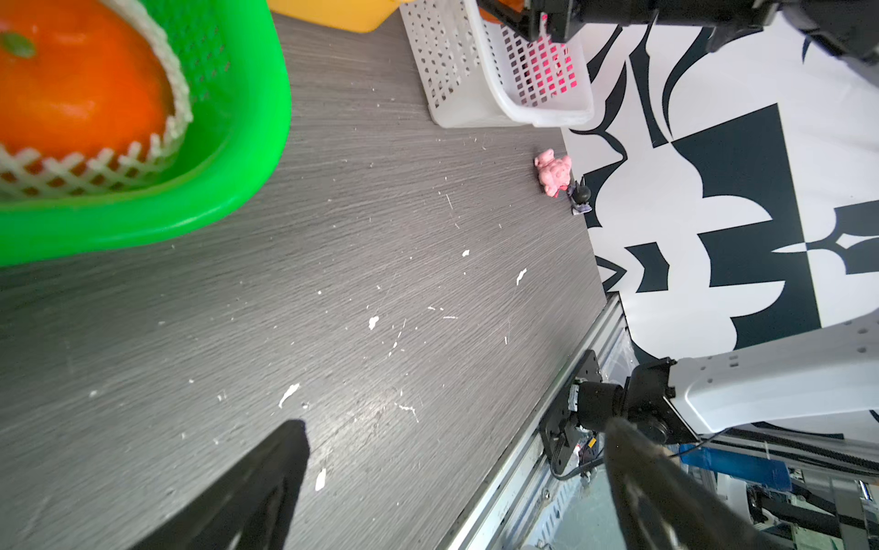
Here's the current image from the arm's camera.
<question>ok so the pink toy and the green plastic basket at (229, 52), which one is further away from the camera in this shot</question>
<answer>The pink toy.</answer>
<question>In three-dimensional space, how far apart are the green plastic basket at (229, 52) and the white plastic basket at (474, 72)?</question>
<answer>19 centimetres.</answer>
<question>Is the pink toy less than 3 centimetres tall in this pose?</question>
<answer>No.</answer>
